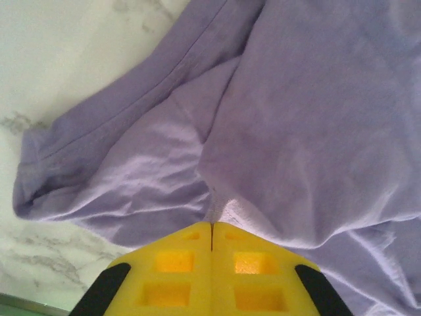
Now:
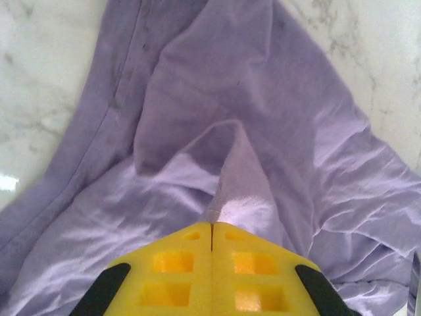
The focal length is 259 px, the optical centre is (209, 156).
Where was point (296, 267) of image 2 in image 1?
on the gripper
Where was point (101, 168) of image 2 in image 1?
[203, 69]
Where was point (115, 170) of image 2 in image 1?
[219, 71]
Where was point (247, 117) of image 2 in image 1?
[370, 43]
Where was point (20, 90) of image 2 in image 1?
out of view
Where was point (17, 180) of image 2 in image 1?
[124, 59]
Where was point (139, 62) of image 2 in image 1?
out of view
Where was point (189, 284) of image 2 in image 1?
on the gripper
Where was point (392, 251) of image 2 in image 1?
out of view
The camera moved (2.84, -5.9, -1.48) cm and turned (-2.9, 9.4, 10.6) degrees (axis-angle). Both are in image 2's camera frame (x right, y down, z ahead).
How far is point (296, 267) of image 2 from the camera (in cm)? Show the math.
Match in image 1: it moves with the camera, so can't triangulate
Depth ≈ 6.3 cm
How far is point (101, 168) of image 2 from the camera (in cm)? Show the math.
Match in image 1: (203, 69)
Lens distortion: small
Without the rotation = (203, 69) rotated by (2.9, -9.4, -10.6) degrees = (142, 59)
Shift in y = 59 - 168 = -109 px
Pixels from centre = 59 - 156 = -97 px
Depth = (focal length × move down - pixels from centre × move ahead) / shift = (259 × (-5.9) - (-97) × (-1.48)) / (-109) = (-1528.1 - 143.56) / (-109) = -1671.66 / (-109) = 15.3 cm
